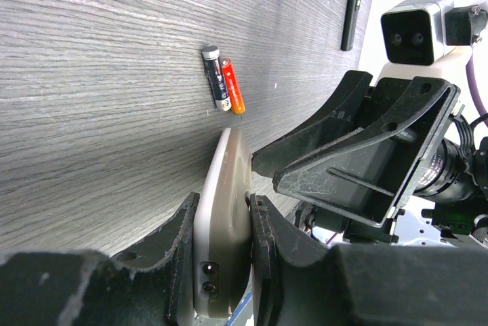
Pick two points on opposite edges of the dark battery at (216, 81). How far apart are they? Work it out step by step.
True size ~ 4.2 cm
Edge pixels: (208, 45), (223, 110)
Size in pixels = sqrt((223 - 208)**2 + (110 - 45)**2) = 67 px
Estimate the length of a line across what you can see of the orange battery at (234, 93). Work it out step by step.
True size ~ 4.1 cm
Edge pixels: (227, 58), (239, 114)
Size in pixels = sqrt((239 - 227)**2 + (114 - 58)**2) = 57 px
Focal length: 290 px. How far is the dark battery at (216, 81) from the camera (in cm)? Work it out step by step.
Depth = focal length * true size / size in pixels = 290 * 4.2 / 67 = 18.2 cm
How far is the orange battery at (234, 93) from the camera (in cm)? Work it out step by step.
Depth = focal length * true size / size in pixels = 290 * 4.1 / 57 = 20.9 cm
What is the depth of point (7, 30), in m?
0.089
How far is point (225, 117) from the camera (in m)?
0.217
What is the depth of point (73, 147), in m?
0.118
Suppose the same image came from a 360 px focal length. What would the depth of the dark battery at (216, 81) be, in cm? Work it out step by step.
Depth = focal length * true size / size in pixels = 360 * 4.2 / 67 = 22.6 cm
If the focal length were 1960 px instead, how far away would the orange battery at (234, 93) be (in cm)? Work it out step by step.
Depth = focal length * true size / size in pixels = 1960 * 4.1 / 57 = 141.0 cm
